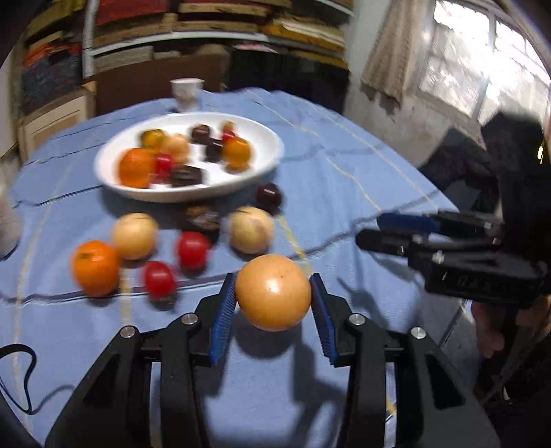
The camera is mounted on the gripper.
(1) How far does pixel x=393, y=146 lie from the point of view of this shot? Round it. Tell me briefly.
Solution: Pixel x=393, y=146 lies at roughly 133 centimetres from the camera.
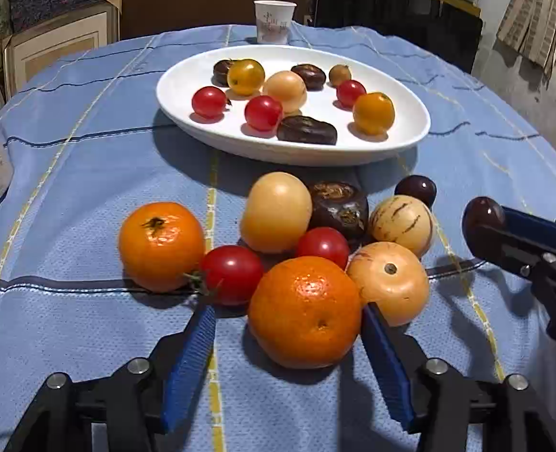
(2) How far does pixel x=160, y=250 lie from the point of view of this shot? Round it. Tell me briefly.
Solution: Pixel x=160, y=250 lies at roughly 12 centimetres from the camera.
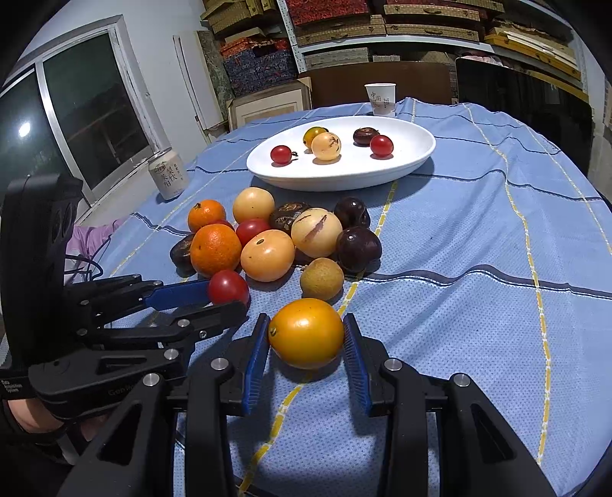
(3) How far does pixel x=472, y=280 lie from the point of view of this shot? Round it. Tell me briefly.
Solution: Pixel x=472, y=280 lies at roughly 13 centimetres from the camera.
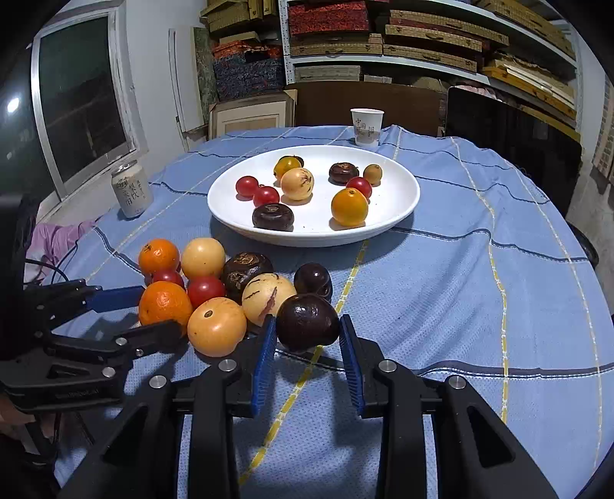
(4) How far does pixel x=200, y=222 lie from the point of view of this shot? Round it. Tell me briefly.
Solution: Pixel x=200, y=222 lies at roughly 28 centimetres from the camera.
